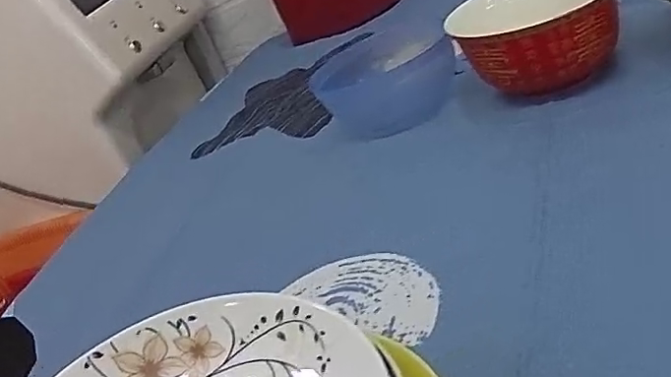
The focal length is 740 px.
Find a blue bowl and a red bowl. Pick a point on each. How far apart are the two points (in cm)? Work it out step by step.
Blue bowl: pixel (383, 86), depth ~ 43.4 cm
Red bowl: pixel (536, 32), depth ~ 37.6 cm
Difference in the image plane ~ 8.7 cm
Depth difference = 43.4 - 37.6 = 5.8 cm
Straight-line distance = sqrt(difference in the image plane**2 + depth difference**2) = sqrt(8.7**2 + 5.8**2) = 10.5 cm
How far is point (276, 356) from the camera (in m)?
0.267
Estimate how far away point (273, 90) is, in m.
0.662
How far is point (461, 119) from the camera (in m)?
0.445
